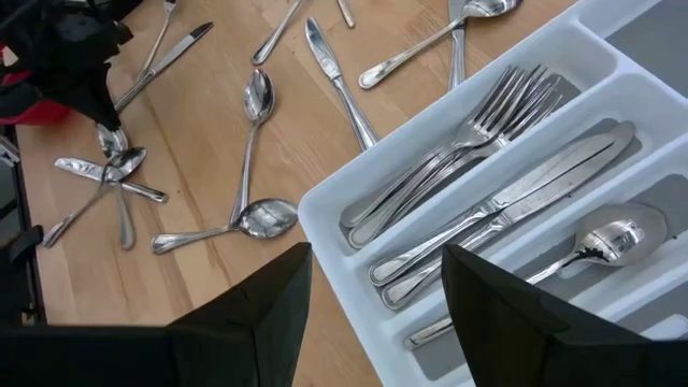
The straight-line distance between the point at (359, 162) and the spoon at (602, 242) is 17.8 cm.
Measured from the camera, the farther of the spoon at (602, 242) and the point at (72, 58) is the point at (72, 58).
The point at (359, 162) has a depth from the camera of 28.1 cm.
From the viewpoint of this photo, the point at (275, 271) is 8.1 cm away.
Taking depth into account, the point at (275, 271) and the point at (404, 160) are 23.2 cm apart.
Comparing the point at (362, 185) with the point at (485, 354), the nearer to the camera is the point at (485, 354).
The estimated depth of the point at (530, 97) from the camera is 26.7 cm.
